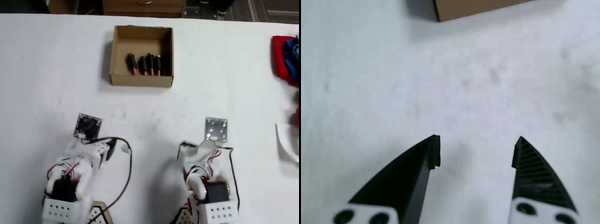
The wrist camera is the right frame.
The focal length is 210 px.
The distance from the camera to pixel column 590, row 63 is 19.0 centimeters.
In this image, the depth of pixel column 506, row 28 is roughly 22.1 centimeters.
The image puts pixel column 464, row 185 at a depth of 15.9 centimeters.
